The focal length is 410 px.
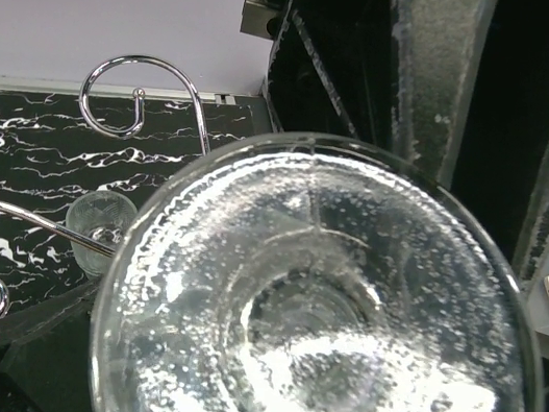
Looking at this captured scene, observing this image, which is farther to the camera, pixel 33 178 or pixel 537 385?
pixel 33 178

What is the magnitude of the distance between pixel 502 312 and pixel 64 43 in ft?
2.36

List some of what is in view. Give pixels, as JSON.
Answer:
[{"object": "wine glass", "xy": [314, 313]}]

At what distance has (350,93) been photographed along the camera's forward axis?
0.09 metres

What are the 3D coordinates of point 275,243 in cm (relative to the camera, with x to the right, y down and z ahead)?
(0.0, 0.7, 7.1)

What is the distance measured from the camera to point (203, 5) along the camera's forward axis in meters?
0.62

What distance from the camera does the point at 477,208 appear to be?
8.0cm

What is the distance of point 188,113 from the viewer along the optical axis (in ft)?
2.15

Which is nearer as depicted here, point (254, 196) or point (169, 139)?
point (254, 196)

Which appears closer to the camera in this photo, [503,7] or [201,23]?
[503,7]

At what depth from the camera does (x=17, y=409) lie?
0.233 feet

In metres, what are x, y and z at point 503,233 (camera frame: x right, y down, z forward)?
(0.042, 0.005, 0.075)

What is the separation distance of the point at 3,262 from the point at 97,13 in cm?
38.1

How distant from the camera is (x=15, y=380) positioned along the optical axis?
70mm

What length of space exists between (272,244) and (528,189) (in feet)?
0.15

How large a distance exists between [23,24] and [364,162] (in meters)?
0.69

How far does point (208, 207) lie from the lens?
69mm

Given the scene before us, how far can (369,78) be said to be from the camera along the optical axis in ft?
0.29
